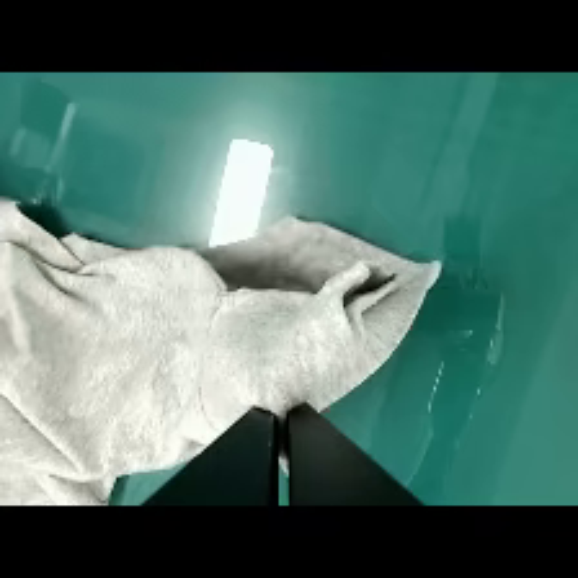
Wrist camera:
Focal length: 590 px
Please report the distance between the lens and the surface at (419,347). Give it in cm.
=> about 37.1 centimetres
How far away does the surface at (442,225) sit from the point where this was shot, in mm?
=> about 354 millimetres
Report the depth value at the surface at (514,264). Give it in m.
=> about 0.347 metres
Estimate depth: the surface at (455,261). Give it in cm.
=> about 35.5 centimetres
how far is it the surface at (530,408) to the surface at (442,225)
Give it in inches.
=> about 4.8 inches
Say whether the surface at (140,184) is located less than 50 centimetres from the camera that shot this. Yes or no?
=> yes
